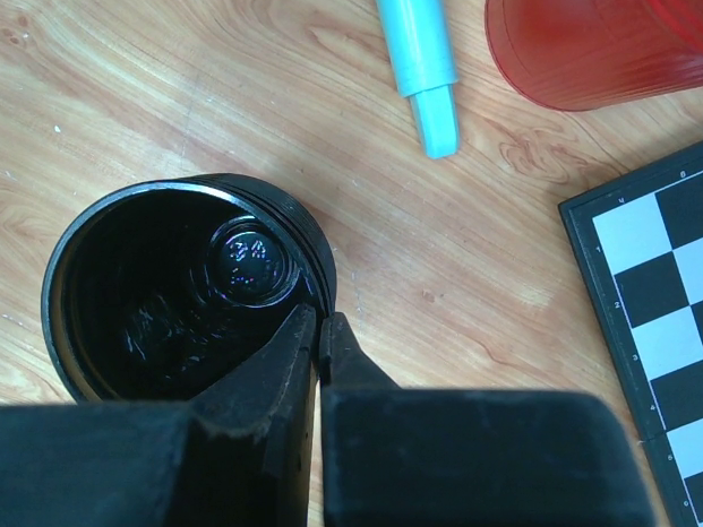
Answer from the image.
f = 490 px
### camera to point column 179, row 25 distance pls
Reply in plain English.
Point column 179, row 25 is at a depth of 0.261 m.

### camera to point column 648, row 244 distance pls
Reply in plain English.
Point column 648, row 244 is at a depth of 0.276 m.

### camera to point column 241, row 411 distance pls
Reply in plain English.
Point column 241, row 411 is at a depth of 0.073 m.

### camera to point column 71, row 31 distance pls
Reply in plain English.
Point column 71, row 31 is at a depth of 0.259 m.

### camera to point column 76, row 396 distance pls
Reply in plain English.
Point column 76, row 396 is at a depth of 0.150 m.

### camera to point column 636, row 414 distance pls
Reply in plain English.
Point column 636, row 414 is at a depth of 0.297 m.

